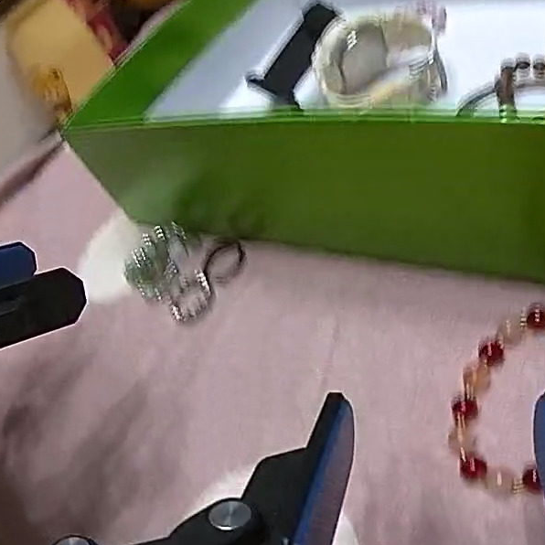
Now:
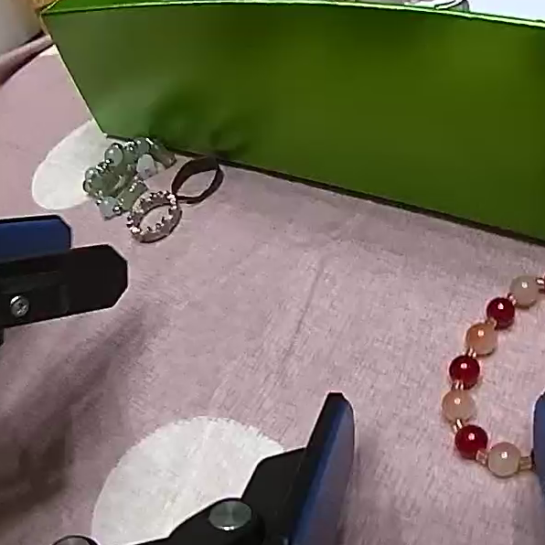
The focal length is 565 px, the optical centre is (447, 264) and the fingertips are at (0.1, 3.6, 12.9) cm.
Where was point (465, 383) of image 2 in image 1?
[465, 417]
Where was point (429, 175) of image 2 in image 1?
[419, 236]
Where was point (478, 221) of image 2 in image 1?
[471, 268]
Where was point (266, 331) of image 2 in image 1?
[297, 390]
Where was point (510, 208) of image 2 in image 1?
[496, 254]
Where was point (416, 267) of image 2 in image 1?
[419, 318]
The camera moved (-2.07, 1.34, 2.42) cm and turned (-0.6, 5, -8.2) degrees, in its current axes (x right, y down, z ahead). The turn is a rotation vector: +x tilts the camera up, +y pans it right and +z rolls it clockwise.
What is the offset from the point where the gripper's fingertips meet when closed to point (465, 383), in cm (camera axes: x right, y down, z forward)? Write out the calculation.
In image 1: (465, 417)
Lens distortion: small
Corrected for the turn = (465, 417) rotated by (0.6, -5, 8.2) degrees = (394, 409)
Shift in x = 394 - 465 = -71 px
Pixels from centre = 394 - 447 = -53 px
Depth = (focal length · move right - pixels from centre · move ahead) / shift = (565 · (-2.07) - (-53) · 2.42) / (-71) = (-1169.55 - (-128.26)) / (-71) = -1041.29 / (-71) = 14.7 cm
Right of the camera = (x - centre x) · depth / focal length = (465 - 447) · 14.7 / 565 = 0.5 cm
Down from the camera = (y - centre y) · depth / focal length = (383 - 264) · 14.7 / 565 = 3.1 cm
Offset = (right, down, depth) - fingertips = (0.5, 3.1, 14.7) - (0.1, 3.6, 12.9) = (0.4, -0.5, 1.8) cm
If I closed now, would that point be between the fingertips? no
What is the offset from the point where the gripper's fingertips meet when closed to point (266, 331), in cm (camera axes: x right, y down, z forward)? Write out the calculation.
In image 1: (297, 390)
Lens distortion: small
Corrected for the turn = (297, 390) rotated by (0.6, -5, 8.2) degrees = (227, 361)
Shift in x = 227 - 266 = -39 px
Pixels from centre = 227 - 447 = -220 px
Depth = (focal length · move right - pixels from centre · move ahead) / shift = (565 · (-2.07) - (-220) · 2.42) / (-39) = (-1169.55 - (-532.4)) / (-39) = -637.15 / (-39) = 16.3 cm
Right of the camera ≈ -5.5 cm
Down from the camera ≈ 2.0 cm
Offset = (right, down, depth) - fingertips = (-5.5, 2.0, 16.3) - (0.1, 3.6, 12.9) = (-5.6, -1.6, 3.4) cm
If I closed now, would that point be between the fingertips? no
